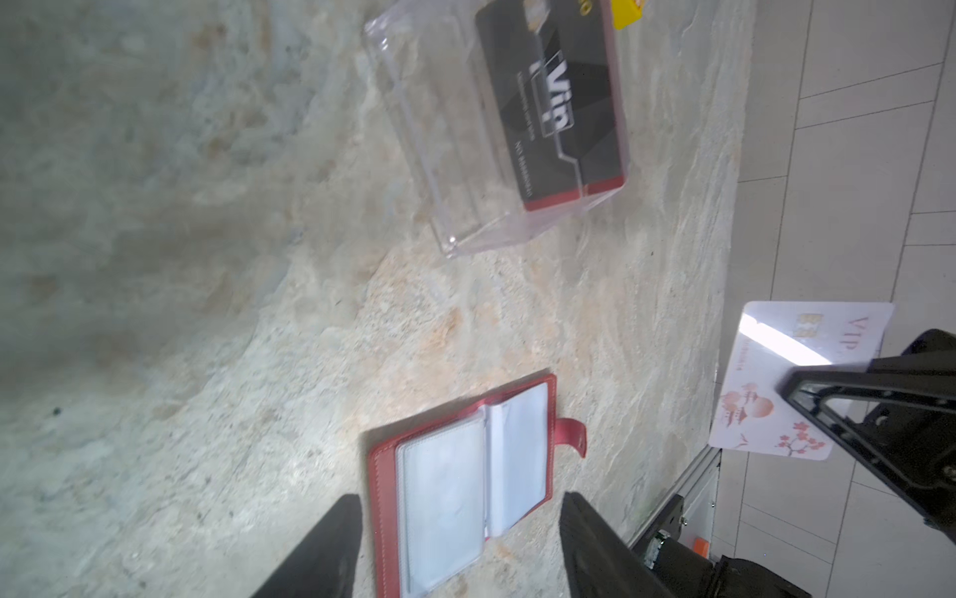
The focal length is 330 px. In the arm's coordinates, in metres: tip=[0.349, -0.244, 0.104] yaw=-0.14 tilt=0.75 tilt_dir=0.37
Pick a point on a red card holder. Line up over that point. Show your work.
Red card holder: at (565, 430)
Spot straight below the gripper: (341, 409)
Gap right in the image ~ 0.182 m
Gap up in the image ~ -0.061 m
Image right, in the arm's axes = (cos(yaw), sin(yaw)) = (cos(-0.14), sin(-0.14)) = (0.990, -0.140)
Image up, in the arm's axes = (-sin(yaw), cos(yaw)) = (0.140, 0.990)
Move = gap right * image right + gap up * image up = 0.182 * (0.990, -0.140) + (-0.061) * (0.140, 0.990) = (0.172, -0.086) m
Target = tip + move = (0.349, -0.244) + (0.172, -0.086) = (0.521, -0.330) m
Distance to move = sqrt(0.172**2 + (-0.086)**2) = 0.192 m
Lined up before moving (within 0.02 m)? 0.192 >= 0.02, so no
